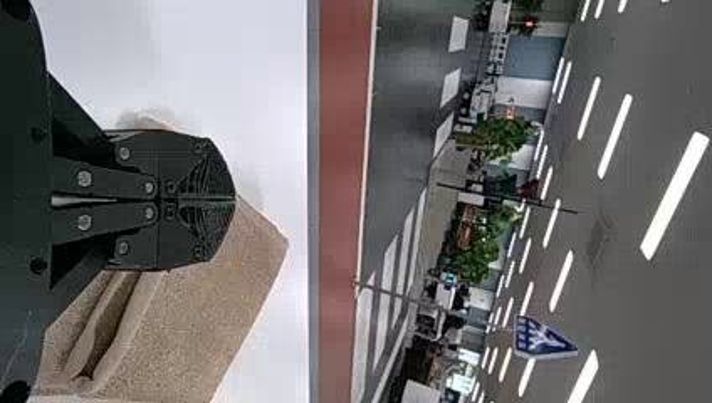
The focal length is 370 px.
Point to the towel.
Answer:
(197,316)

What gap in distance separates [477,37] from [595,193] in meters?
5.500

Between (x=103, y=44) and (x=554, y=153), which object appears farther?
(x=554, y=153)

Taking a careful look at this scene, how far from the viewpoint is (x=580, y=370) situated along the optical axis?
190.82 inches

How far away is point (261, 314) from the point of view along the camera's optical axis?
48.3 cm

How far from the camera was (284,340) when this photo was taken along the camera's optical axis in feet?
1.845

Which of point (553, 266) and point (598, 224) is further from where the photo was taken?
point (553, 266)

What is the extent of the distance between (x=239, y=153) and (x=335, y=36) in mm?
2243

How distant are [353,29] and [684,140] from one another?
3368mm

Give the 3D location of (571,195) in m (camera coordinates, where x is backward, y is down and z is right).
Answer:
(-7.388, -0.089, 4.408)

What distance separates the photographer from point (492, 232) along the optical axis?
42.974ft

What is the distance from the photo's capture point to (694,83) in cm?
352.5

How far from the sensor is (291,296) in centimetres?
55.3

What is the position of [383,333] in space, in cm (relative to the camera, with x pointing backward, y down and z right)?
(-582.4, 214.0, 44.1)

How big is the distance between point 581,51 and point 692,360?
938.2 centimetres

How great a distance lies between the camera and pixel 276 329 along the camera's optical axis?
53.2 centimetres

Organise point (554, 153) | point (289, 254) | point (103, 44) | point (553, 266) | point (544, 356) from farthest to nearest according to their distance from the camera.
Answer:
point (554, 153) > point (553, 266) > point (544, 356) > point (289, 254) > point (103, 44)

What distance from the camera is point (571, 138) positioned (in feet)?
28.163
